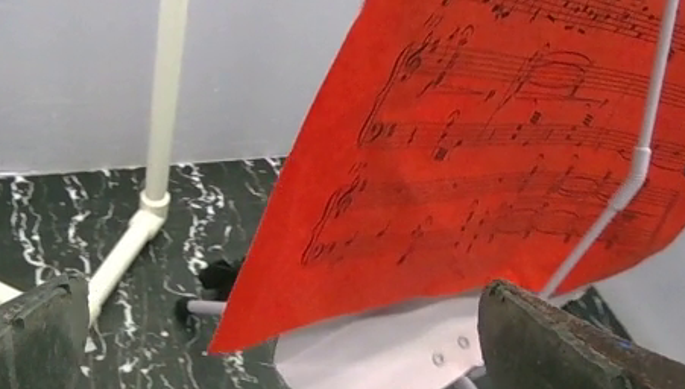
Input: closest to cam between the spot at x=643, y=20 and the spot at x=647, y=198?
Output: the spot at x=643, y=20
Input: Q: distance between the spot at x=429, y=84 and the spot at x=643, y=20 (millimeters)?
Output: 88 mm
Input: Hey, which is nearer the camera, the spot at x=429, y=84 or the spot at x=591, y=38?
Output: the spot at x=429, y=84
Input: Which sits closer to the camera, the spot at x=430, y=234 or the spot at x=324, y=216, in this frame?
Output: the spot at x=324, y=216
Input: distance camera the spot at x=380, y=344
Give it in millimeters.
Output: 231 mm
Input: From the spot at x=647, y=198, how far is the spot at x=430, y=234 (millimeters)?
Output: 108 mm
